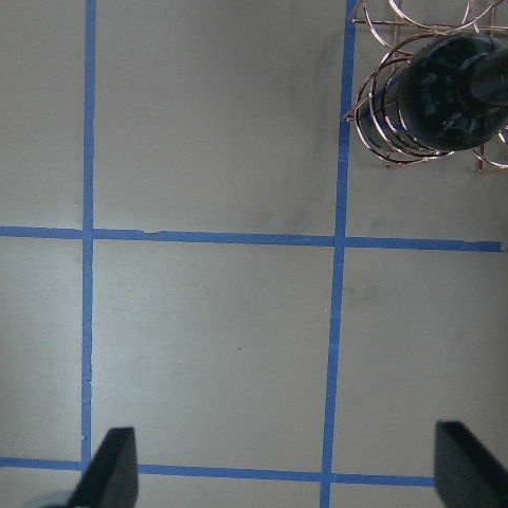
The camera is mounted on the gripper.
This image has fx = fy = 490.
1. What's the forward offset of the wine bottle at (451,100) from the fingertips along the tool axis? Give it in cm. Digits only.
13.3
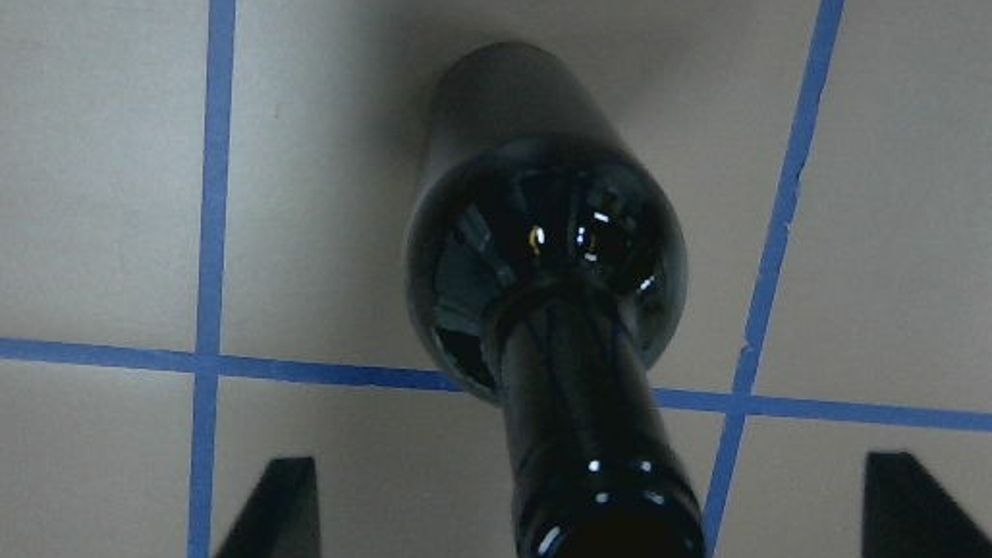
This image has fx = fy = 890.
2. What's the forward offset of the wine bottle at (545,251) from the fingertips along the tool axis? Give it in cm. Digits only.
4.2
